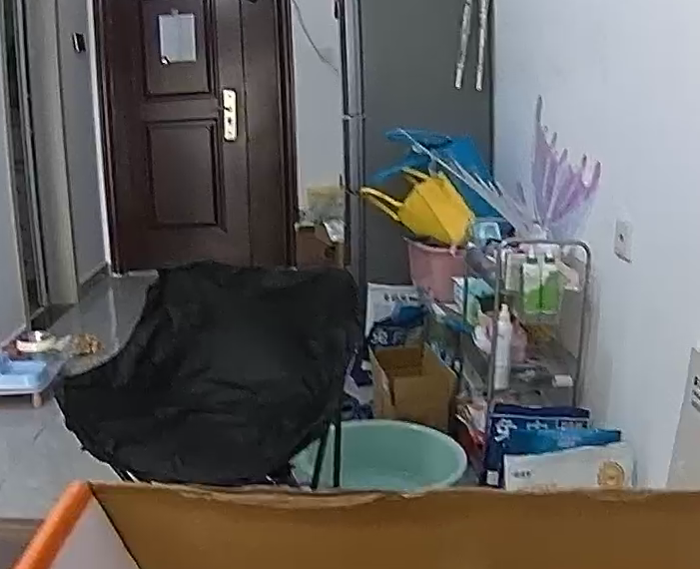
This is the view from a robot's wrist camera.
From the viewpoint of this photo, the spot at (602, 412) is 177 centimeters away.
Seen from the camera, the spot at (650, 314) lies at a depth of 153 centimeters.
The z-distance from the camera to the spot at (522, 258) is 179 centimeters.
The distance from the camera to the spot at (598, 291) is 182 centimeters.
The spot at (366, 144) is at a depth of 280 centimeters.
From the viewpoint of this photo, the spot at (495, 380) is 190 centimeters away.
In the real scene, the spot at (522, 258) and the spot at (602, 412) are separated by 42 centimeters, point to point.
The estimated depth of the spot at (649, 117) from the camera is 152 centimeters.
